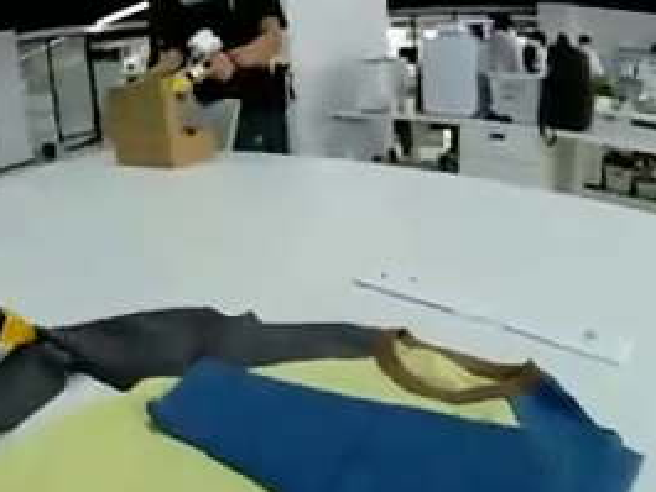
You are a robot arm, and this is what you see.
Q1. Could you figure out which of the spot at (335,50) and the spot at (350,253) is farther away? Answer in a sentence.
A1. The spot at (335,50) is the more distant one.

Q2. Could you figure out which of the spot at (216,463) and the spot at (493,315) is farther away? Answer in a sentence.
A2. The spot at (493,315) is the more distant one.

Q3. Could you figure out which of the spot at (68,270) and the spot at (221,38) is farther away? Answer in a sentence.
A3. The spot at (221,38) is the more distant one.

Q4. How far away does the spot at (379,364) sit from the point where this was shot (cm)? Tell me briefly.
A4. About 40.3 centimeters from the camera.

Q5. Give the 3D distance separating the spot at (216,463) and the spot at (335,50). I need it in cm. Tell me briefly.
A5. 296.9 centimeters or so.

